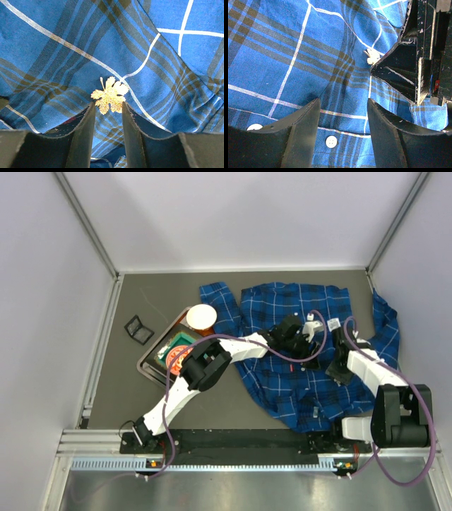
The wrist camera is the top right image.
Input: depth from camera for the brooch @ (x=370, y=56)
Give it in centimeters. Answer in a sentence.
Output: The brooch @ (x=370, y=56) is at a depth of 19.3 centimeters.
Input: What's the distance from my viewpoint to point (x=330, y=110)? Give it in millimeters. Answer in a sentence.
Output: Point (x=330, y=110) appears at a camera distance of 153 millimeters.
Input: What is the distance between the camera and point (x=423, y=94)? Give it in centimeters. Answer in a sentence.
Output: Measured from the camera, point (x=423, y=94) is 12.6 centimeters away.
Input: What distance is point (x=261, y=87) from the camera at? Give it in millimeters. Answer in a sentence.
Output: The estimated depth of point (x=261, y=87) from the camera is 120 millimeters.
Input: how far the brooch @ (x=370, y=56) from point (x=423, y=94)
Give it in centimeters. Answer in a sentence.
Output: The distance separating the brooch @ (x=370, y=56) and point (x=423, y=94) is roughly 9.1 centimeters.
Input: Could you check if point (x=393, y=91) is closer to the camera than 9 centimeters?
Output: No.
